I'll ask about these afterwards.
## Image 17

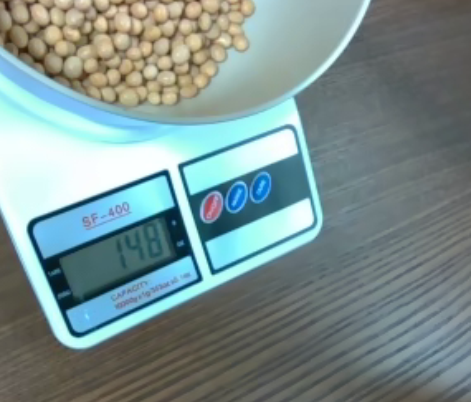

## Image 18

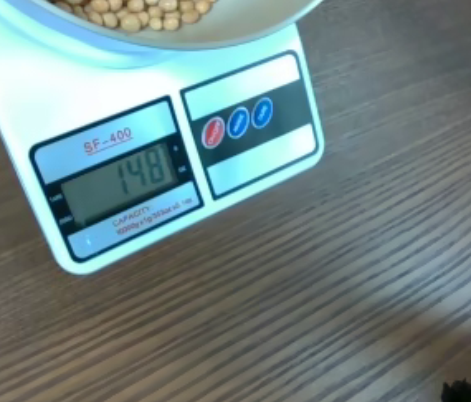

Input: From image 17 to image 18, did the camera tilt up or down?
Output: Down
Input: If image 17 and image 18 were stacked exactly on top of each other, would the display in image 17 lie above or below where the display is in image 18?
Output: Below
